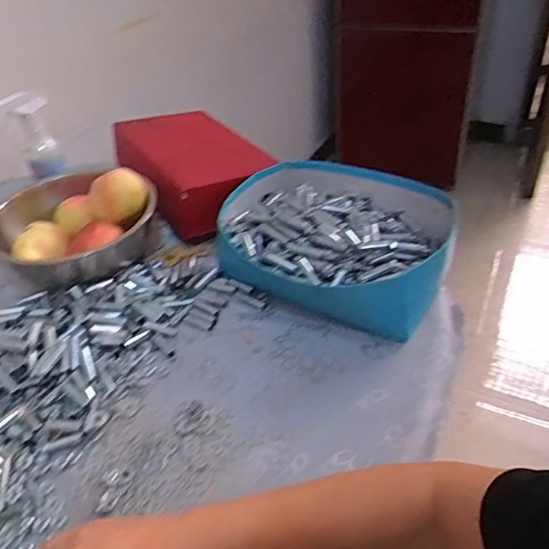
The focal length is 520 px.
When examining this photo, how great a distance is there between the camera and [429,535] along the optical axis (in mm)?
390

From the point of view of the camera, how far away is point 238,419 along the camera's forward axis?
22.02 inches

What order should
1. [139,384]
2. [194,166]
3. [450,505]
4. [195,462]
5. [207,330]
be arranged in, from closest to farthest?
[450,505], [195,462], [139,384], [207,330], [194,166]

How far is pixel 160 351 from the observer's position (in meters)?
0.64

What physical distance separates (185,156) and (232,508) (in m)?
0.65

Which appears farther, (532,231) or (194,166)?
(532,231)

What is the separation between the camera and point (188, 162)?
2.953 feet

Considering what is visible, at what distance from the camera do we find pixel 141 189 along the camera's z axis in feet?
2.48

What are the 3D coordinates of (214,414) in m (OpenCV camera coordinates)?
(-0.065, 0.152, 0.567)

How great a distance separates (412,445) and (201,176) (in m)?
0.55

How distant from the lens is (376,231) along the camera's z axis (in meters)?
0.68

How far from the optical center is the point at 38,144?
89.1 cm

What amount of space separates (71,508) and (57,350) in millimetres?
176

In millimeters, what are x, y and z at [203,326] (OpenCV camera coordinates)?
(-91, 67, 670)

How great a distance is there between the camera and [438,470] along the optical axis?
399 mm

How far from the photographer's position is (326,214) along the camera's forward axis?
0.70 meters

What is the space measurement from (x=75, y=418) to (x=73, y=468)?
5.3cm

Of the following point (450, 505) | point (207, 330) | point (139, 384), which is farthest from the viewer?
point (207, 330)

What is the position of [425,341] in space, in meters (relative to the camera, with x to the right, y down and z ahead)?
(0.182, 0.080, 0.628)

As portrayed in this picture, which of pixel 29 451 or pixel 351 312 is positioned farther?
pixel 351 312

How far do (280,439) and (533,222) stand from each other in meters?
1.93

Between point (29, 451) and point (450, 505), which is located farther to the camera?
point (29, 451)

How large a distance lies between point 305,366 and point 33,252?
399 millimetres
